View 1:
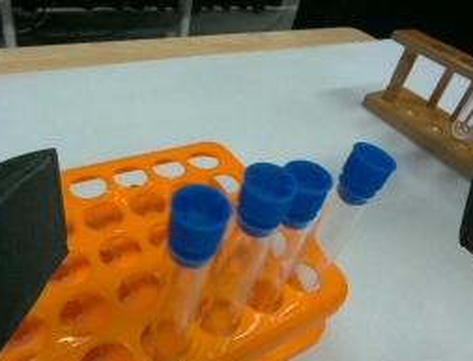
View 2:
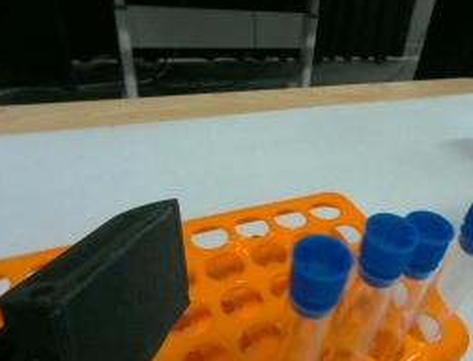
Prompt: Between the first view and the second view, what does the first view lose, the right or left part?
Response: Left.

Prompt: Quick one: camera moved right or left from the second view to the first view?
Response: Right.

